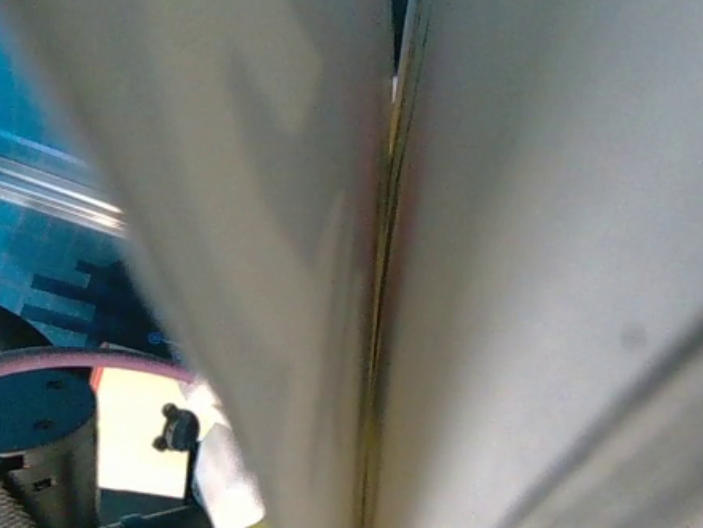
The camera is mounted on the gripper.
> ok so pixel (21, 102) and pixel (134, 291), which one is further away from the camera in this shot
Between pixel (21, 102) and pixel (134, 291), the object deeper in the scene is pixel (134, 291).
> Can you measure pixel (21, 102) to pixel (13, 325)? I need it in m.
A string stretched from pixel (21, 102) to pixel (13, 325) would measure 0.273 m.
> how far past pixel (13, 325) is pixel (35, 135), depth-wise
I need it in m.
Relative to pixel (13, 325), pixel (35, 135) is further back by 0.167 m.
